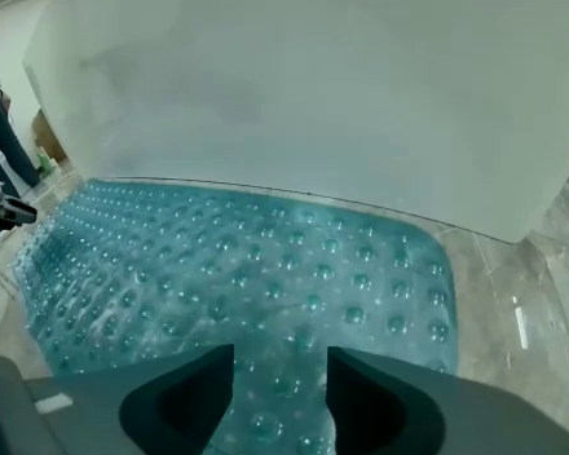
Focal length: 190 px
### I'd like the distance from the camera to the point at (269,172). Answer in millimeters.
Close to 315 millimeters.

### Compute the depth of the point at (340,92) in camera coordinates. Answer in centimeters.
I'd estimate 20.8 centimeters.

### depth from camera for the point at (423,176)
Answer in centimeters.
It's roughly 22.9 centimeters from the lens.

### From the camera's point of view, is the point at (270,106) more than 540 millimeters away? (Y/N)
N

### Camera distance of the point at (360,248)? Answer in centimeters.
About 22.4 centimeters from the camera.

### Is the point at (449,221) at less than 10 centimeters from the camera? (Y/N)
N

